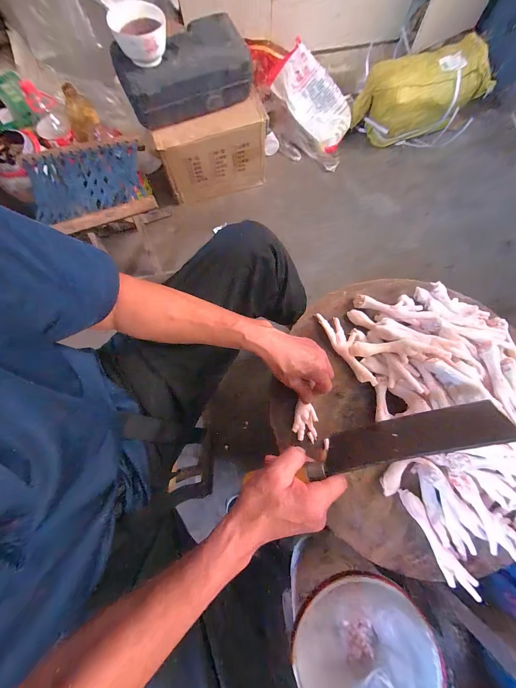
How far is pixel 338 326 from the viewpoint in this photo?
0.45 m

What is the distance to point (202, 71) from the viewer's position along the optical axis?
67.2cm

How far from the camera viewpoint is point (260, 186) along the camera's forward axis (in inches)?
36.75

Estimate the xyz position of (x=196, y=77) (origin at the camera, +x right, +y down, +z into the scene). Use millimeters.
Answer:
(-165, -710, 676)

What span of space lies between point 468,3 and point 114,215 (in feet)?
4.49

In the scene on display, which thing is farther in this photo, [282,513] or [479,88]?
[479,88]

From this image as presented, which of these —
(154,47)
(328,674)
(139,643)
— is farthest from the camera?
(154,47)

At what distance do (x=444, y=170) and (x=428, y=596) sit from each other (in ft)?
4.18

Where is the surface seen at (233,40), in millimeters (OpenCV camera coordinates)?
(-64, -778, 650)

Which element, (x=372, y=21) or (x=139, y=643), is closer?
(x=139, y=643)

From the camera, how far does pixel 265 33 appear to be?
0.91 metres

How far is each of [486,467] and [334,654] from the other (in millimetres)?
462

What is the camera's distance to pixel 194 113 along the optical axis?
2.351ft

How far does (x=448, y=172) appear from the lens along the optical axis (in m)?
0.95

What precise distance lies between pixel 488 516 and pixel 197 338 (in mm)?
458

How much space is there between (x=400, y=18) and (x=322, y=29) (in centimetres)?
25.4

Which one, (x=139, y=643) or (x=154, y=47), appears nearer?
(x=139, y=643)

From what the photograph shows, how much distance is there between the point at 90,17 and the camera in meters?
0.69

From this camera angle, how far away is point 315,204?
95.0 centimetres

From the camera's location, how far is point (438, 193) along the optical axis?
0.94 metres

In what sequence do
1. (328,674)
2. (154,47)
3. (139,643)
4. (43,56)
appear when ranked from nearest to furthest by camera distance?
(139,643) → (328,674) → (154,47) → (43,56)

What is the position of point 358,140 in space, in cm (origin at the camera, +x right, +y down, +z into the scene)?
(38.6, -78.0, 97.3)

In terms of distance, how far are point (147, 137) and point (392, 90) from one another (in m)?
0.79
